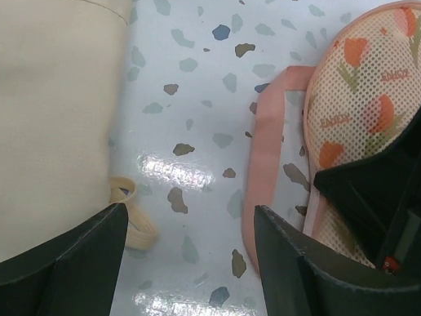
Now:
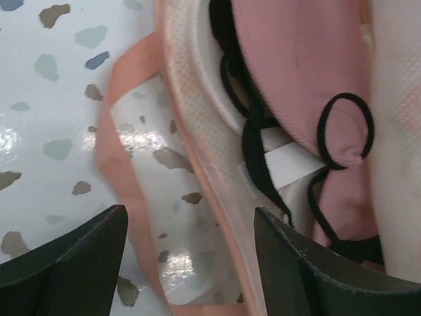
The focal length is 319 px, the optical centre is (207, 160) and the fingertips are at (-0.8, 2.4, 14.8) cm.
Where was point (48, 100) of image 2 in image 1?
[225, 104]
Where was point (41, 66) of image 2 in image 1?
[227, 80]
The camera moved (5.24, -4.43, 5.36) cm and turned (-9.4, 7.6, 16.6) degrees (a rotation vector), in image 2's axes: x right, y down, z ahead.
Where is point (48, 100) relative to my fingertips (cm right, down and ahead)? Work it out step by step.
In image 1: (225, 104)
Lens distortion: small
With the camera's turn undone = (225, 104) rotated by (9.4, -7.6, -16.6) degrees = (158, 51)
Parallax in x = 158 - 48 = 110 px
Pixels from centre = 158 - 207 = -49 px
Depth = (focal length × move right - pixels from centre × move ahead) / parallax = (319 × 5.24 - (-49) × 5.36) / 110 = (1671.56 - (-262.64)) / 110 = 1934.2 / 110 = 17.6 cm
Right of the camera = (x - centre x) × depth / focal length = (48 - 207) × 17.6 / 319 = -8.8 cm
Down from the camera = (y - centre y) × depth / focal length = (100 - 160) × 17.6 / 319 = -3.3 cm
Offset = (right, down, depth) - fingertips = (-8.8, -3.3, 17.6) - (-0.8, 2.4, 14.8) = (-8.0, -5.7, 2.8) cm
Between the fingers? no
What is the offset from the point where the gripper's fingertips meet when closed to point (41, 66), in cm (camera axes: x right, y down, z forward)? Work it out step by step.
In image 1: (227, 80)
Lens distortion: small
With the camera's turn undone = (227, 80) rotated by (9.4, -7.6, -16.6) degrees = (152, 25)
Parallax in x = 152 - 41 = 111 px
Pixels from centre = 152 - 207 = -55 px
Depth = (focal length × move right - pixels from centre × move ahead) / parallax = (319 × 5.24 - (-55) × 5.36) / 111 = (1671.56 - (-294.8)) / 111 = 1966.36 / 111 = 17.7 cm
Right of the camera = (x - centre x) × depth / focal length = (41 - 207) × 17.7 / 319 = -9.2 cm
Down from the camera = (y - centre y) × depth / focal length = (66 - 160) × 17.7 / 319 = -5.2 cm
Offset = (right, down, depth) - fingertips = (-9.2, -5.2, 17.7) - (-0.8, 2.4, 14.8) = (-8.4, -7.6, 2.9) cm
Between the fingers? no
